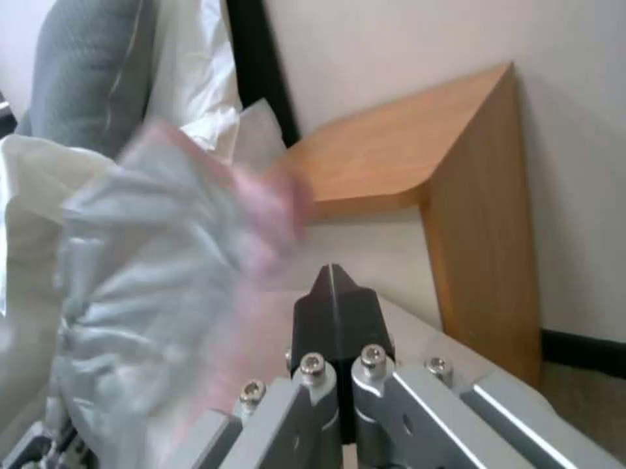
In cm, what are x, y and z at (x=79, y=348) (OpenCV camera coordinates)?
(-11.8, 4.2, 15.8)

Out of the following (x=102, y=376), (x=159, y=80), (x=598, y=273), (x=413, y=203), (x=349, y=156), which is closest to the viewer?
(x=102, y=376)

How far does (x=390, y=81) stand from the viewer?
0.611 meters

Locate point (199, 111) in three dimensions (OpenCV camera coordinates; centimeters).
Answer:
(-24.1, -19.9, 66.5)

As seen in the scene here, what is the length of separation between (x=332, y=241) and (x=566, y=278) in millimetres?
451

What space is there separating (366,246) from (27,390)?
0.454 metres

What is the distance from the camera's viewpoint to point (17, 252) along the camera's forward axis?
1.189ft

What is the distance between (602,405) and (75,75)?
1.018 m

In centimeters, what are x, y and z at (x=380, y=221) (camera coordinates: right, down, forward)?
(6.8, -1.2, 32.5)

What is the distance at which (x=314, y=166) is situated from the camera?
18.80 inches

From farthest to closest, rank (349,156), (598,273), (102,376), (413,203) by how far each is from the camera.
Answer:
(598,273) → (349,156) → (413,203) → (102,376)

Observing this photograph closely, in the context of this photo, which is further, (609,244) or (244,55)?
(244,55)

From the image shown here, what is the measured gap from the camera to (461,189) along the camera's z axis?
0.334 m

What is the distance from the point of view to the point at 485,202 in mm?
384

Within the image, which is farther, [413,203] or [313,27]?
[313,27]

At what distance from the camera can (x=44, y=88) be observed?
578 millimetres

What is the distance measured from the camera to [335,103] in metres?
0.711

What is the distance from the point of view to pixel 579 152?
464 mm

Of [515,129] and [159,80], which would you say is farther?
[159,80]

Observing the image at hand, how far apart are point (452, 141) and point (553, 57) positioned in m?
0.259

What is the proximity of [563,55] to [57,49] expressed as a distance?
840mm

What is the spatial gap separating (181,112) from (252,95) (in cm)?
18.0

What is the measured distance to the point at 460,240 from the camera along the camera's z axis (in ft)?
1.099
